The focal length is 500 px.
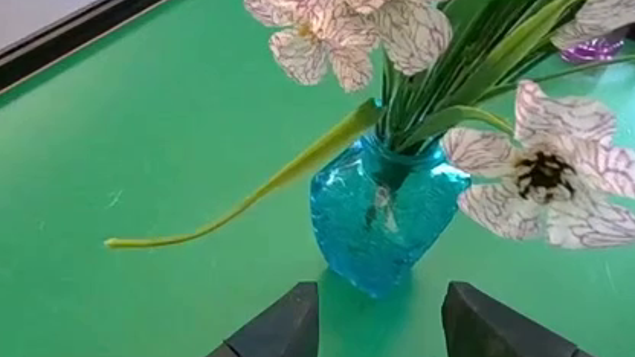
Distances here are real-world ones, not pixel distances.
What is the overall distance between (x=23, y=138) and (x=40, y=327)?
17.3 centimetres

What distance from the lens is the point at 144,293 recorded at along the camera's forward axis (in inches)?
12.56

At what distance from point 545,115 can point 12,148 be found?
421 mm

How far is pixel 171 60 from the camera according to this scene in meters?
0.480

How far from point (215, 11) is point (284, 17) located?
448mm

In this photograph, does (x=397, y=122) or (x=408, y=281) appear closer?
(x=397, y=122)

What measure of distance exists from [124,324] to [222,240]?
8.5 centimetres

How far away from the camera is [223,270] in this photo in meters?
0.334

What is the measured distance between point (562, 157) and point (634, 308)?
33.1 centimetres

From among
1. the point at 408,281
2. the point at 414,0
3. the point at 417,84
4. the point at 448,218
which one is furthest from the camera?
the point at 408,281

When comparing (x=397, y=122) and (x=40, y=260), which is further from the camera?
(x=40, y=260)

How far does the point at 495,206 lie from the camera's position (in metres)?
0.090

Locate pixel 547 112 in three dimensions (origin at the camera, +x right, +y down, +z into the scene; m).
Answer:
(0.034, -0.010, 0.074)

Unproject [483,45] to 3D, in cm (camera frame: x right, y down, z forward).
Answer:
(5.6, -4.5, 17.1)

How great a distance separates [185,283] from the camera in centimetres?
32.6

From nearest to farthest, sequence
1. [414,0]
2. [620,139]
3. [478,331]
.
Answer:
1. [478,331]
2. [414,0]
3. [620,139]

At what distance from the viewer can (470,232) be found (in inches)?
14.59

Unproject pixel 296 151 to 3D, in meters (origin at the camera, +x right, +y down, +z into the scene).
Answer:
(-0.017, -0.021, 0.412)

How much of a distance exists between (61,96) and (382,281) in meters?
0.323

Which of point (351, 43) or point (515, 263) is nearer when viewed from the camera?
point (351, 43)

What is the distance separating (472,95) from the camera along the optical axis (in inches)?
7.35

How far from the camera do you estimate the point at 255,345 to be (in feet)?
0.251

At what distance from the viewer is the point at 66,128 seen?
412 mm
